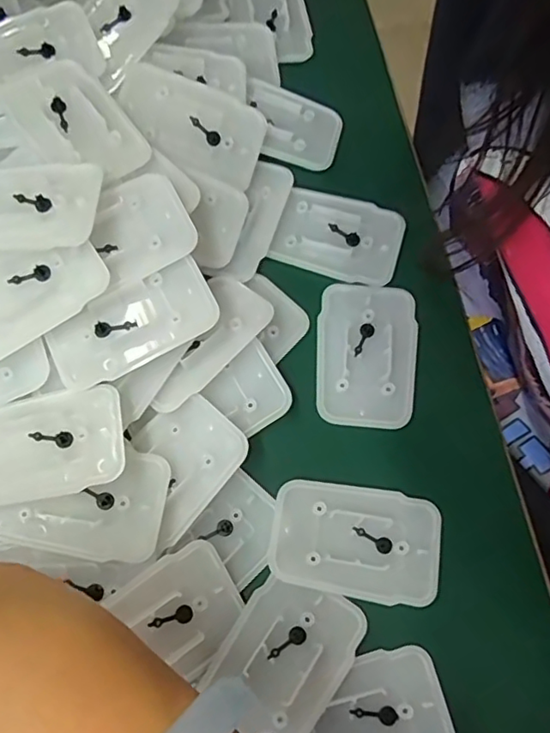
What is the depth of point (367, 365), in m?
0.261
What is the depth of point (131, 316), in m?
0.232
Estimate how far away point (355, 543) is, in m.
0.235
